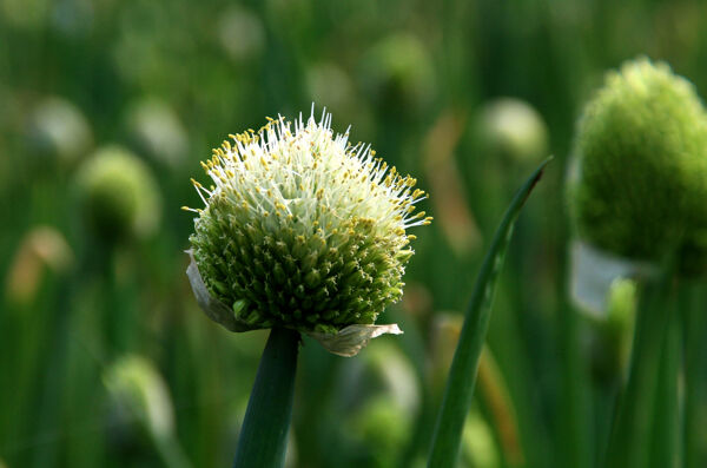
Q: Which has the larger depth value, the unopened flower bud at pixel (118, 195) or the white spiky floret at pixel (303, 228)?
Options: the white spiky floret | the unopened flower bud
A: the unopened flower bud
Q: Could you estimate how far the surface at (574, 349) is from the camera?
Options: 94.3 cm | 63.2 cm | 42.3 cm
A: 42.3 cm
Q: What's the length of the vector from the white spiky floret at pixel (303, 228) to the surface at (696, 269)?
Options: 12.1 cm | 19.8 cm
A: 12.1 cm
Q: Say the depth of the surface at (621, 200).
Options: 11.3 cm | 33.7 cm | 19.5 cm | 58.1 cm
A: 33.7 cm
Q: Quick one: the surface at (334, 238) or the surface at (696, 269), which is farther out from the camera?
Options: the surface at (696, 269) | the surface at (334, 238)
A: the surface at (696, 269)
